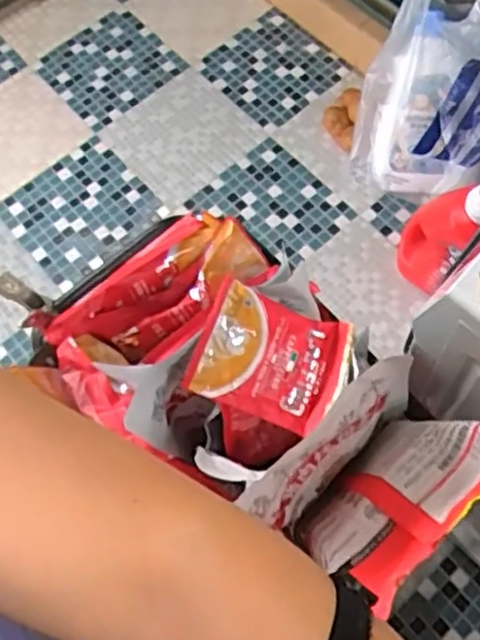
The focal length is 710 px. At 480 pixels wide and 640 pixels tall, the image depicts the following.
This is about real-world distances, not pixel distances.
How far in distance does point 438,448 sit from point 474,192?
2.400 ft

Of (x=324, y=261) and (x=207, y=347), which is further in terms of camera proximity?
(x=324, y=261)

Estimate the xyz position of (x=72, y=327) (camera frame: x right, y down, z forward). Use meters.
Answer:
(-0.169, 0.006, 0.734)

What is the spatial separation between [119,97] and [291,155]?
19.58 inches

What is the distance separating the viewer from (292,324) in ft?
1.736

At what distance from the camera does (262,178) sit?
162.8 centimetres

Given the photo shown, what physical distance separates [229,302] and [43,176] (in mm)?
1319

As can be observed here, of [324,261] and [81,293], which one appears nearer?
[81,293]

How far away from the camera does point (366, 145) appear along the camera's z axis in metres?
1.488

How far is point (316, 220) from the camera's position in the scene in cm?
159.3

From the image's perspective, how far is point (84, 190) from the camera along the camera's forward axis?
170.4cm

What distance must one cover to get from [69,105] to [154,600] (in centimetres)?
171.0

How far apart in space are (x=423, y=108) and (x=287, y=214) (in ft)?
1.249

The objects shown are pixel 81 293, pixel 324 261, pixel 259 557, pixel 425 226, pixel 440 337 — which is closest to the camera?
pixel 259 557

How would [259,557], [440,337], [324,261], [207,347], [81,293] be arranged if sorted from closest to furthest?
[259,557], [207,347], [440,337], [81,293], [324,261]

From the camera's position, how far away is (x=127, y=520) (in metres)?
0.292

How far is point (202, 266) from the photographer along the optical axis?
29.71 inches

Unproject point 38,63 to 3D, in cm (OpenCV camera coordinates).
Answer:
(-54.1, -68.6, 188.5)

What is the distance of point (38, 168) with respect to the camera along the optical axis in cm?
173.2

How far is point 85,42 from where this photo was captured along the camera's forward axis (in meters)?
1.863

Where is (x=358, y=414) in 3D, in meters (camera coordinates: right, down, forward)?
(0.091, 0.072, 0.557)

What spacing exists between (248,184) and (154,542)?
1.395 metres

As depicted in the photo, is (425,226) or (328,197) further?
(328,197)
